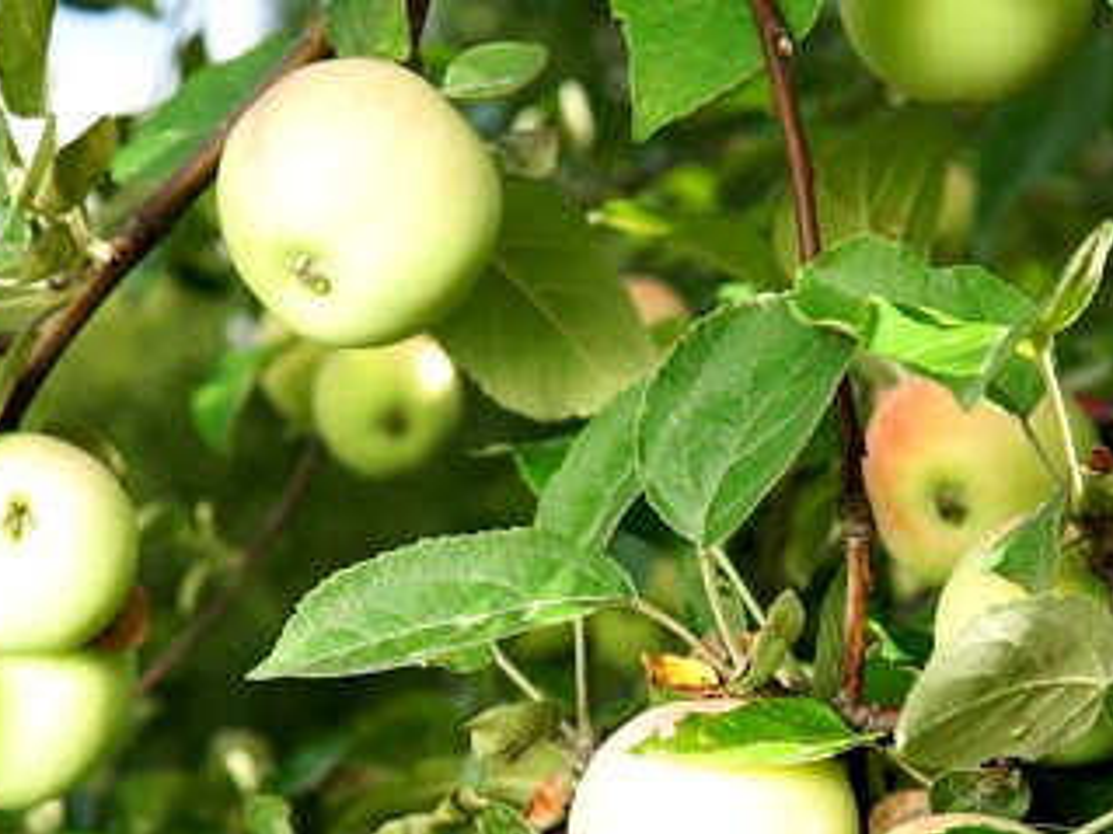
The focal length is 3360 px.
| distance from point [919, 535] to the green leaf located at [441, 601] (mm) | 190 |
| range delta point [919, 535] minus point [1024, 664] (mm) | 203 |
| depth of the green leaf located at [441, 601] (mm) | 754 |
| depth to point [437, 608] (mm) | 752 |
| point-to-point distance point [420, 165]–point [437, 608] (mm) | 131 |
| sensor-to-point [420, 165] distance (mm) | 824 |
